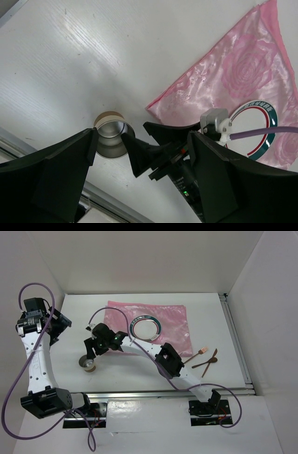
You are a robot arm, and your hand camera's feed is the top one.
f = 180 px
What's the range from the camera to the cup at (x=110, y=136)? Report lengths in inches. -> Approximately 15.1 in.
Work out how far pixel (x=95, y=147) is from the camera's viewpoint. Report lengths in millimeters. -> Approximately 157 mm.
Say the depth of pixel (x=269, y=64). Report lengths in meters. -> Approximately 0.482 m.
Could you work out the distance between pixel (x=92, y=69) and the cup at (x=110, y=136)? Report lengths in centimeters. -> Approximately 14.2 cm.
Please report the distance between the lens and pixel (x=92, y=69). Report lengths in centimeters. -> Approximately 36.5 cm.
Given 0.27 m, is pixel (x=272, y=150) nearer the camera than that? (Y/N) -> N.
